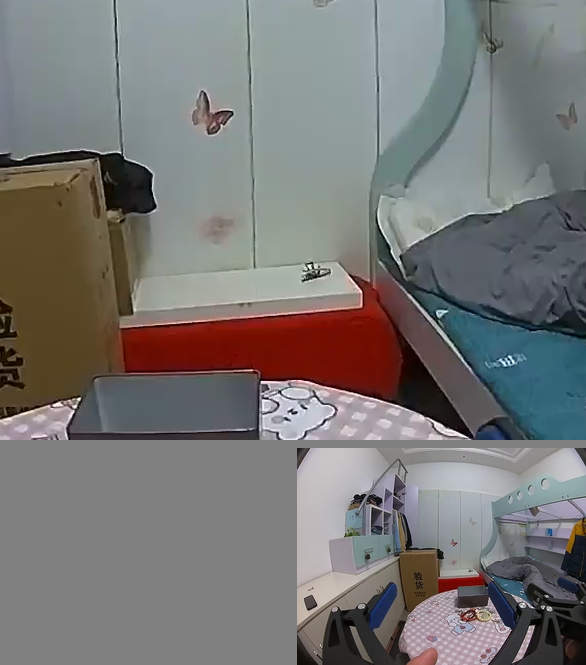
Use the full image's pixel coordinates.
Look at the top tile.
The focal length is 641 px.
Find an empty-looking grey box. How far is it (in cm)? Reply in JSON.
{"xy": [168, 436], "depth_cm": 44.5}
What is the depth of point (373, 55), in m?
1.87
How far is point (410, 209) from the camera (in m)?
1.90
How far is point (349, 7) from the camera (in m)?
1.83
